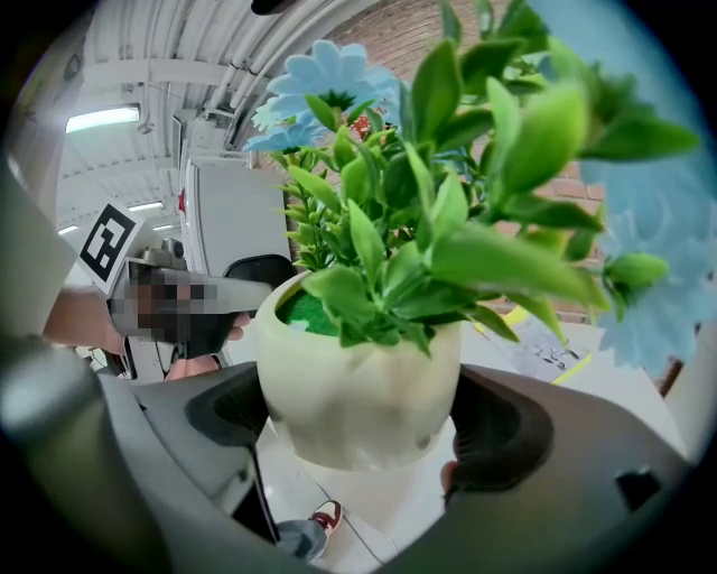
**Question:** Estimate the true distance between the spot at pixel x=230, y=415 and the pot seen at x=359, y=381.
**Answer:** about 64 mm

**Question:** Calculate the distance from the spot at pixel x=398, y=390 to the spot at pixel x=370, y=370.
**Answer:** about 14 mm

**Question:** Between the spot at pixel x=285, y=345 and the spot at pixel x=335, y=413, what's the distance?
**Answer:** about 32 mm

**Question:** Let me check the distance from the spot at pixel x=289, y=398 to the spot at pixel x=281, y=389.
**Answer:** about 5 mm

**Question:** From this vantage point, how far off is the spot at pixel x=398, y=390?
**Answer:** about 55 mm

**Question:** How far from the camera would you say the pot seen at x=359, y=381 is?
**Answer:** about 54 mm

